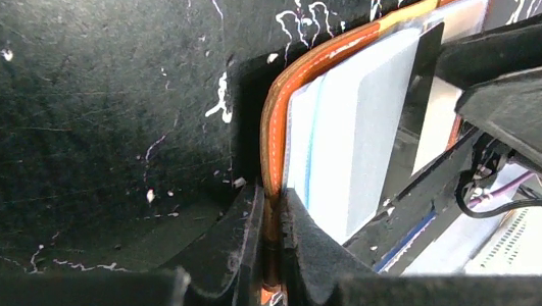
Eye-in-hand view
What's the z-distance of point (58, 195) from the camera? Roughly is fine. ~4 inches.
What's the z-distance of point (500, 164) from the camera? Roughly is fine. ~15 inches.
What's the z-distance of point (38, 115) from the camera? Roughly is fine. ~3 inches.
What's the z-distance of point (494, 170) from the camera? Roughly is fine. ~15 inches.
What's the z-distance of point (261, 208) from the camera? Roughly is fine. ~5 inches.
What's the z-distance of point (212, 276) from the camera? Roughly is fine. ~3 inches.
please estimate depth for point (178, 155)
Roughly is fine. ~5 inches.
